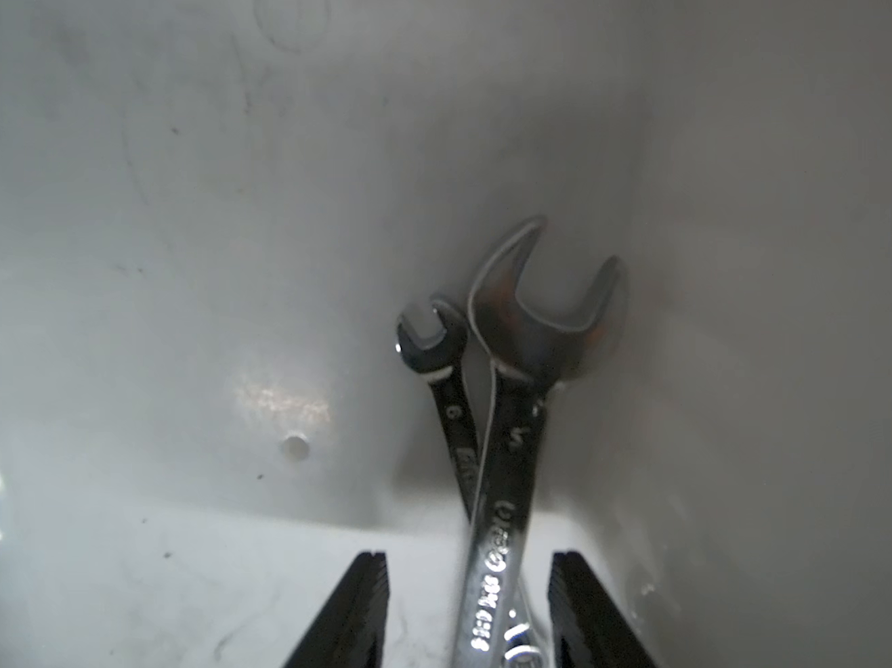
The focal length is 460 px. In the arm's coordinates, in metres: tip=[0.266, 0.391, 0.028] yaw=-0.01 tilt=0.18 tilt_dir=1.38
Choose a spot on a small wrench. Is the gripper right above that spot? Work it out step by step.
Small wrench: pixel (430, 343)
Spot straight below the gripper: (443, 543)
Offset right in the picture ≈ -0.002 m
Offset up in the picture ≈ 0.047 m
Picture right, in the arm's axes = (cos(yaw), sin(yaw)) = (cos(-0.01), sin(-0.01)) = (1.000, -0.010)
Picture up, in the arm's axes = (-sin(yaw), cos(yaw)) = (0.010, 1.000)
Move = offset right × picture right + offset up × picture up = -0.002 × (1.000, -0.010) + 0.047 × (0.010, 1.000) = (-0.002, 0.047) m
New position = tip + move = (0.266, 0.391) + (-0.002, 0.047) = (0.264, 0.438) m
Distance to move = √((-0.002)² + 0.047²) = 0.047 m
Lined up (within 0.02 m)? 0.047 ≥ 0.02, so no
